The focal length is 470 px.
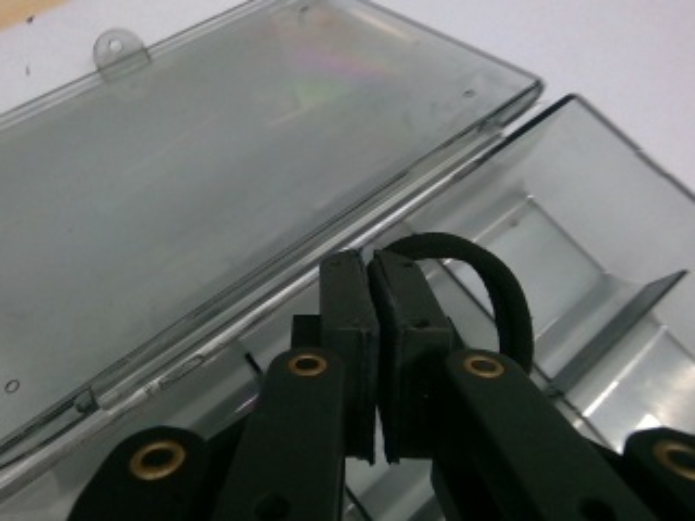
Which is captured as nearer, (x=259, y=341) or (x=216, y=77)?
(x=259, y=341)

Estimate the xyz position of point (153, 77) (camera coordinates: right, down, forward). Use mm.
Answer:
(-75, -71, 178)

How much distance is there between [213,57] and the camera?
0.606ft

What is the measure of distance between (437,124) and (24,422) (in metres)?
0.14

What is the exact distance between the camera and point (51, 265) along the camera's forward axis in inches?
5.54

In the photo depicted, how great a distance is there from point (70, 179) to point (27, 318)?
0.05 meters

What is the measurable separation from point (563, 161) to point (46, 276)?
0.17 metres

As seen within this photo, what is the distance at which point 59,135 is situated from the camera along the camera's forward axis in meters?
0.16

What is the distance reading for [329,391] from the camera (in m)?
0.07

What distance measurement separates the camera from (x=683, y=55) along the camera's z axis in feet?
0.73

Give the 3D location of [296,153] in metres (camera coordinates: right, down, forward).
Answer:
(-0.018, -0.038, 0.167)

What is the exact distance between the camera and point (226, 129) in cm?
17.0

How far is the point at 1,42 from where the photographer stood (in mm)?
181

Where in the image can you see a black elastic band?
[498,287]

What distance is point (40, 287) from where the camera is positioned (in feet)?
0.45

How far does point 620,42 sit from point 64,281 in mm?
251

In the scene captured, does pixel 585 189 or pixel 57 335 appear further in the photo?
pixel 585 189

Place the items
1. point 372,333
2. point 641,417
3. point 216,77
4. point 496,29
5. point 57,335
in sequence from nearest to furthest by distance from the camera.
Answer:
point 372,333
point 57,335
point 641,417
point 216,77
point 496,29
